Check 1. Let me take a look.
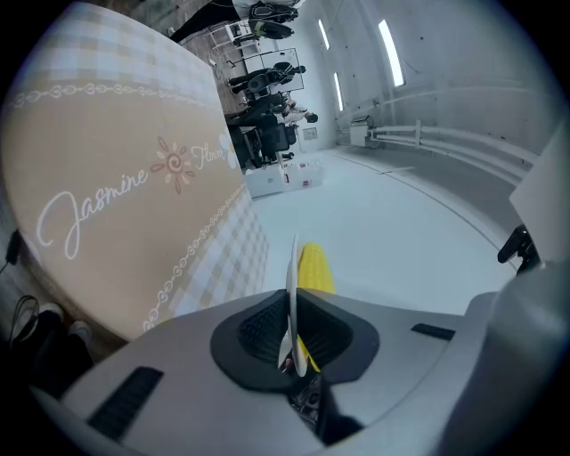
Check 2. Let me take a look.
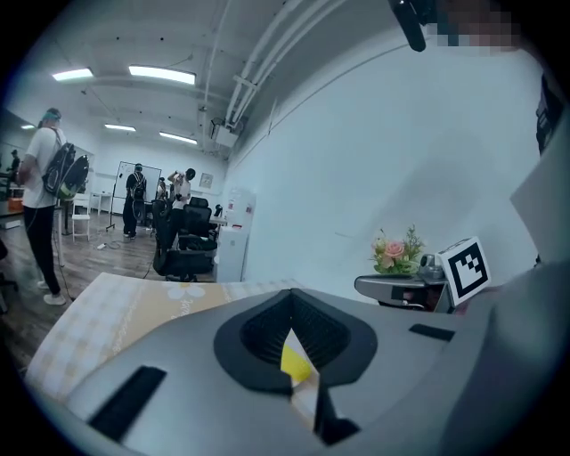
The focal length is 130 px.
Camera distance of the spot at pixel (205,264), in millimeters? 1152
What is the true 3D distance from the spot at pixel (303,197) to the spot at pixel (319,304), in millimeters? 735
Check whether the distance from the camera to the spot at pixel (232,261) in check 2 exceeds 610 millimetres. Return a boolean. true
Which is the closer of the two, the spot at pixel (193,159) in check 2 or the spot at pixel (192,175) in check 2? spot at pixel (192,175) in check 2
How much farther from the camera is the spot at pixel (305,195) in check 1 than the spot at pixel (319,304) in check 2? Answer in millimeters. 1201
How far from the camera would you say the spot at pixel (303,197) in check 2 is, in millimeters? 781
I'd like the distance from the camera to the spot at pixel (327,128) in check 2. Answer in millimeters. 682
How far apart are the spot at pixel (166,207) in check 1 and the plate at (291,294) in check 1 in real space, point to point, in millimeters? 244
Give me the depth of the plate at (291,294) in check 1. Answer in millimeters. 99
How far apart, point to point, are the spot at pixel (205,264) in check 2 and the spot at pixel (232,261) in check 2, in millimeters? 283
